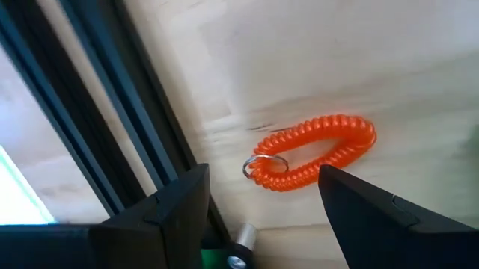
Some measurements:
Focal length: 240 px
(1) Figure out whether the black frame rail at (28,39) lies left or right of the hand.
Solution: Left
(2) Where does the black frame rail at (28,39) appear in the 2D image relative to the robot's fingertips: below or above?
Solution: Above
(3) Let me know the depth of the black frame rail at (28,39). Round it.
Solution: 5 in
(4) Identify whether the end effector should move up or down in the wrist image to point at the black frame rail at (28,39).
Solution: Up
